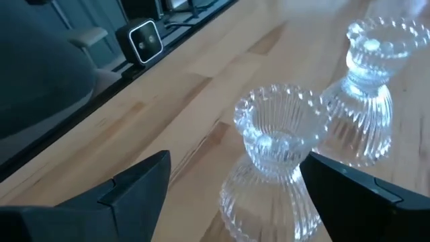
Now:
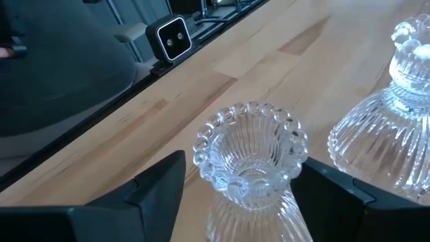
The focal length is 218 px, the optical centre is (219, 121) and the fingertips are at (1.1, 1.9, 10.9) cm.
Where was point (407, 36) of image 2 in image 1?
[358, 34]
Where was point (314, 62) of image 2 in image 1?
[279, 61]
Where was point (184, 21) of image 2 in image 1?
[155, 25]
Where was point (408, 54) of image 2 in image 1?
[360, 48]
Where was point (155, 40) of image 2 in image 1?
[127, 43]
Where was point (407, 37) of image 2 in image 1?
[358, 35]
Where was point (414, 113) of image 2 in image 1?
[367, 96]
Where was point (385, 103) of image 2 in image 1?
[344, 89]
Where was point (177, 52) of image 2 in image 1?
[149, 55]
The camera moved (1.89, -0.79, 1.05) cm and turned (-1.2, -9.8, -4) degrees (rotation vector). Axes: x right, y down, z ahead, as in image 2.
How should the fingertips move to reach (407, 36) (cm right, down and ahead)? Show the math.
Same point in image 1: (358, 34)
Lens distortion: small
Without the rotation = (358, 34) rotated by (1.2, 9.8, 4) degrees = (426, 29)
Parallax in x = 426 − 407 = 19 px
Pixels from centre = 426 − 219 = 207 px
Depth = (focal length × move right − pixels from centre × move ahead) ÷ parallax = (218 × 1.89 − 207 × 1.05) ÷ 19 = (412.02 − 217.35) ÷ 19 = 194.67 ÷ 19 = 10.2 cm
Right of the camera = (x − centre x) × depth ÷ focal length = (407 − 219) × 10.2 ÷ 218 = 8.8 cm
Down from the camera = (y − centre y) × depth ÷ focal length = (36 − 121) × 10.2 ÷ 218 = -4.0 cm
Offset = (right, down, depth) − fingertips = (8.8, -4.0, 10.2) − (1.1, 1.9, 10.9) = (7.7, -5.9, -0.7) cm
Would the fingertips close on that exact spot? no
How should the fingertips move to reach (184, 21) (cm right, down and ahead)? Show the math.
Same point in image 1: (155, 25)
Lens distortion: small
Without the rotation = (155, 25) rotated by (1.2, 9.8, 4) degrees = (200, 20)
Parallax in x = 200 − 184 = 16 px
Pixels from centre = 200 − 219 = -19 px
Depth = (focal length × move right − pixels from centre × move ahead) ÷ parallax = (218 × 1.89 − (-19) × 1.05) ÷ 16 = (412.02 − (-19.95)) ÷ 16 = 431.97 ÷ 16 = 27.0 cm
Right of the camera = (x − centre x) × depth ÷ focal length = (184 − 219) × 27.0 ÷ 218 = -4.3 cm
Down from the camera = (y − centre y) × depth ÷ focal length = (21 − 121) × 27.0 ÷ 218 = -12.4 cm
Offset = (right, down, depth) − fingertips = (-4.3, -12.4, 27.0) − (1.1, 1.9, 10.9) = (-5.4, -14.3, 16.1) cm
Would the fingertips close on that exact spot? no
